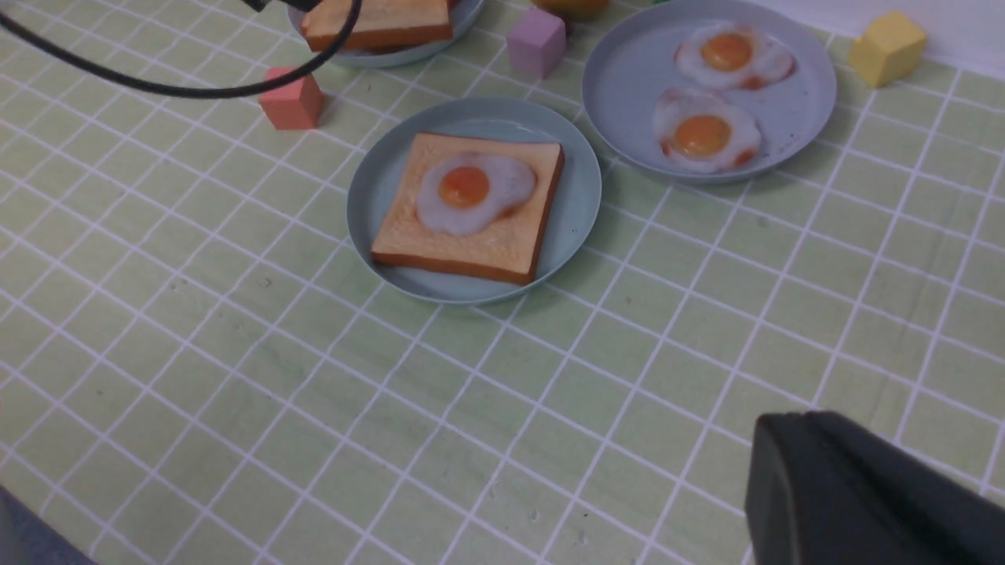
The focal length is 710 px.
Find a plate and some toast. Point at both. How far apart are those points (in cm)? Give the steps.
Plate: at (493, 118), depth ≈ 56.3 cm
Toast: at (493, 253), depth ≈ 48.3 cm
Offset across the image ≈ 11.2 cm
Depth offset = 56.3 − 48.3 = 8.0 cm
Total distance = √(offset across the image² + depth offset²) = √(11.2² + 8.0²) = 13.8 cm
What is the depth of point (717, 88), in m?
0.552
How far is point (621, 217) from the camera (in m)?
0.509
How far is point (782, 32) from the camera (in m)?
0.563
